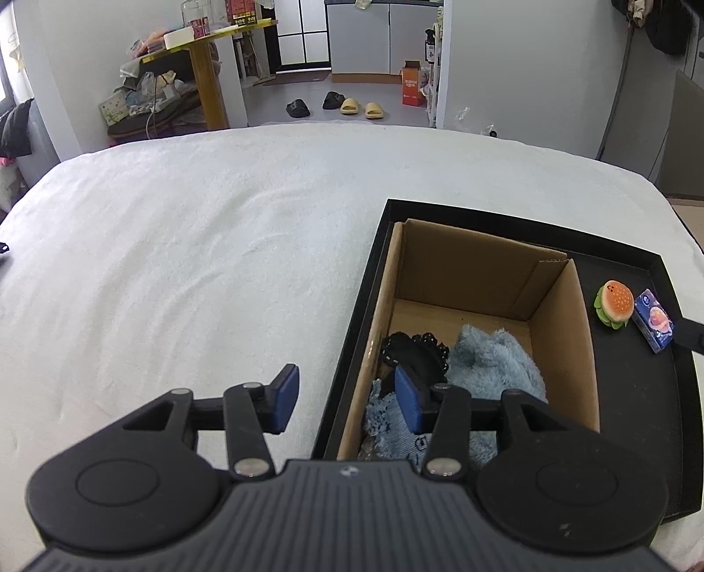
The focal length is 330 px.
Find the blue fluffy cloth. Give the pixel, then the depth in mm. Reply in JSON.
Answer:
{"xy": [493, 357], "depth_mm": 187}

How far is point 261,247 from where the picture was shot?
1.268ft

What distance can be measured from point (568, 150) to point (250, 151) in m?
1.562

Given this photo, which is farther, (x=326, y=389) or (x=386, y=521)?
(x=326, y=389)

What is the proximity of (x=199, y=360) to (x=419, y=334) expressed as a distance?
8.04 inches

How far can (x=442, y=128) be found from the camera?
4.515 feet

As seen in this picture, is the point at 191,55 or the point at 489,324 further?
the point at 191,55

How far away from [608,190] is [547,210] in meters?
0.211

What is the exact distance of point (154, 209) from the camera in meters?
0.468

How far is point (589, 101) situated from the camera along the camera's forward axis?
3.389 feet

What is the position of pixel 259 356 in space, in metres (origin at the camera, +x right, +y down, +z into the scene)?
(-0.081, 0.057, 0.289)

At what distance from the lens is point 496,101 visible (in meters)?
1.201

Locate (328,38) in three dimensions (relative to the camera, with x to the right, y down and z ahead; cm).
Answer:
(-15.0, -203.3, 202.7)

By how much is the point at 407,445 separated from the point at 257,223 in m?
0.344

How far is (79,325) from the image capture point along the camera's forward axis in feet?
1.048

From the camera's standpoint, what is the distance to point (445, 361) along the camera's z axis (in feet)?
0.735

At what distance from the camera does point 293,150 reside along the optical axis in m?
0.550

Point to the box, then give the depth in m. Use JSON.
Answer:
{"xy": [568, 335], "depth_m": 0.201}

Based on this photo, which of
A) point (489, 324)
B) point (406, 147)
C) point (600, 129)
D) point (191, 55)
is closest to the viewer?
point (489, 324)
